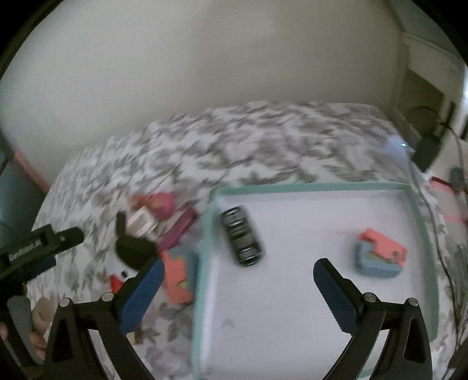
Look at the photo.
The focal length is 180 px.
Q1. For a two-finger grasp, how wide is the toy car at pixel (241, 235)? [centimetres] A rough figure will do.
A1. ~3 cm

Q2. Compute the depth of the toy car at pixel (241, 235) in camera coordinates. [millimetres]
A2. ~189 mm

